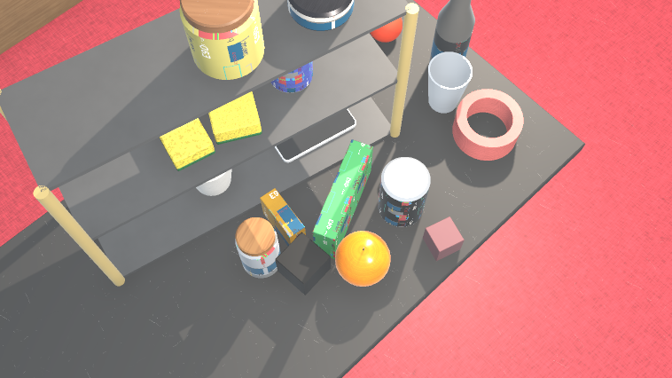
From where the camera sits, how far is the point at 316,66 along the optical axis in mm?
1124

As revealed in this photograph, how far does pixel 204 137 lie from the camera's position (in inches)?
41.10

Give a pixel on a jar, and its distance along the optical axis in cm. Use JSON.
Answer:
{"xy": [257, 247], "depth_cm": 106.9}

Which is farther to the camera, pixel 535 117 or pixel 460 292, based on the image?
pixel 460 292

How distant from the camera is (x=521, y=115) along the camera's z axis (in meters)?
1.23

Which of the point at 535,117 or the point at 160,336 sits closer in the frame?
the point at 160,336

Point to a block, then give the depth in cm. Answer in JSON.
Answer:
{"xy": [442, 239], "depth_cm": 114.7}

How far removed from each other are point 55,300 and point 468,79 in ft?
2.40

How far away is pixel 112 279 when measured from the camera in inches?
44.53

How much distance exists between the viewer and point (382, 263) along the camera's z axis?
110.9 centimetres

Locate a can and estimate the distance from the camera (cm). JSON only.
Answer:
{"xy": [403, 191], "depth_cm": 110.7}

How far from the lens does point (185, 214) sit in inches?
47.43

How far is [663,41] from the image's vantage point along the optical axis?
2.48 m

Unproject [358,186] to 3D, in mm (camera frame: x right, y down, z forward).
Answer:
(35, -3, 1156)

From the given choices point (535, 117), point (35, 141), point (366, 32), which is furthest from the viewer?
point (535, 117)

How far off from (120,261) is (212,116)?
0.29 metres

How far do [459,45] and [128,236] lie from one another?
61.2 centimetres

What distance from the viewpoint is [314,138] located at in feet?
4.10

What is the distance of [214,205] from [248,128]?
0.681 feet

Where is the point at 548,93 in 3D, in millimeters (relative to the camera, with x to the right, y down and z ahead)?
(680, -305, 2393)

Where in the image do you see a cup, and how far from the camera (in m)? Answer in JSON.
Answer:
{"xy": [448, 75], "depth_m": 1.274}
